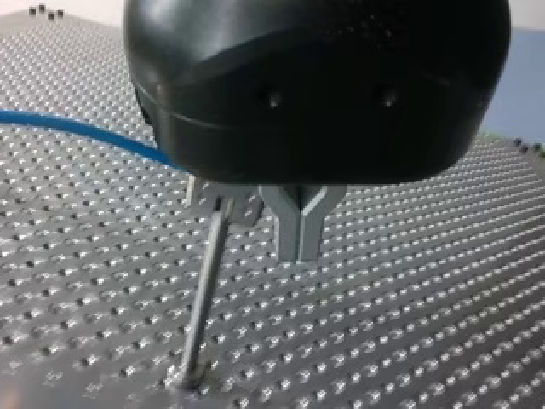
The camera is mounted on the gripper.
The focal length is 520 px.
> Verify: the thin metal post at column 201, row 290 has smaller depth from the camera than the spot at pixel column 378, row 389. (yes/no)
Yes
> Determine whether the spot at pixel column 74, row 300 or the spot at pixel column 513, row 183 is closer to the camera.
Should be the spot at pixel column 74, row 300.
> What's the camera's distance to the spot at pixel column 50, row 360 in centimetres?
25.4 cm from the camera.
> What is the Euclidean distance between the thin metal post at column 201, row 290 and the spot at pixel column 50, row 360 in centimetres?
Close to 8.8 cm.
